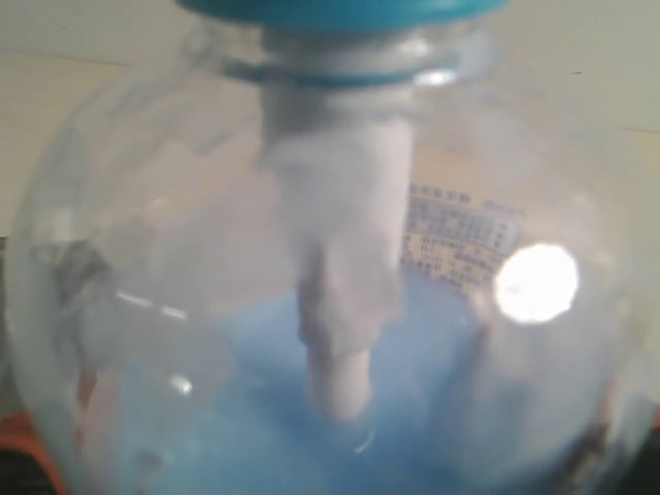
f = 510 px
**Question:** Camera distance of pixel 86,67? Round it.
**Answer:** From the lens, pixel 86,67 is about 54 cm away.

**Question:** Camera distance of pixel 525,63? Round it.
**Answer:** From the lens, pixel 525,63 is about 43 cm away.

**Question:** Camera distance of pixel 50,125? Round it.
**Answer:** From the lens, pixel 50,125 is about 46 cm away.

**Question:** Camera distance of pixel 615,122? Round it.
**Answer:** From the lens, pixel 615,122 is about 44 cm away.

